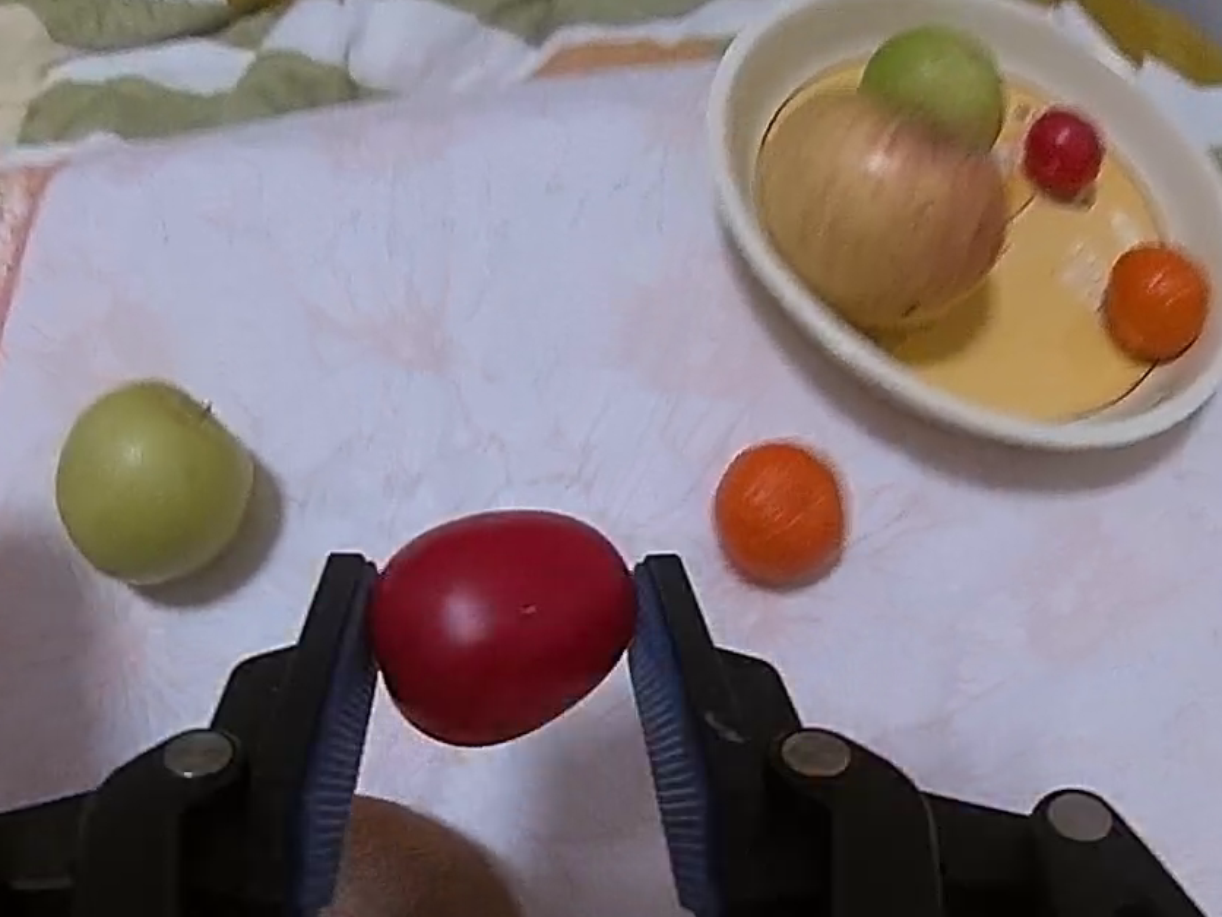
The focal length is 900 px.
1. Compared with the left side of the image, does the right side show less or more of the bowl at pixel (830, 32)? Return JSON.
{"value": "more"}
2. If you guide a person sharing the camera's view toward the bowl at pixel (830, 32) by clock directions, with 12 straight ahead, is it closer to 9 o'clock or 3 o'clock? Return JSON.
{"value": "3 o'clock"}
